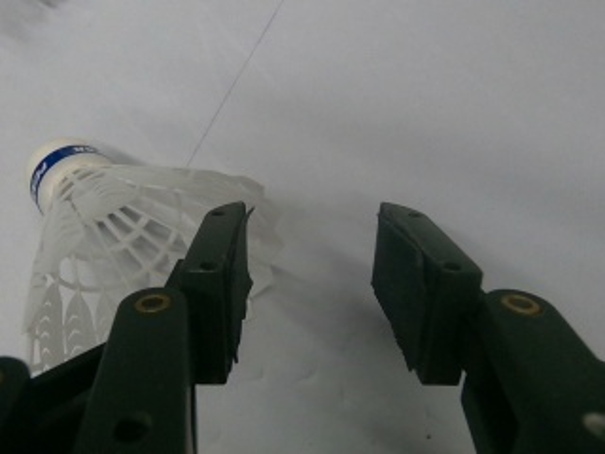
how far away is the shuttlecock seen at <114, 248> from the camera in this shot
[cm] I'd estimate 12 cm.
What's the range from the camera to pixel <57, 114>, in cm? Roughly 15 cm.
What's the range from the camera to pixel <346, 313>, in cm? Roughly 12 cm.
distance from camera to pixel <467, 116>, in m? About 0.14 m.
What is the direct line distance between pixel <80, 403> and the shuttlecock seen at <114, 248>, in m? It comes to 0.07 m.
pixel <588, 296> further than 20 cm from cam no
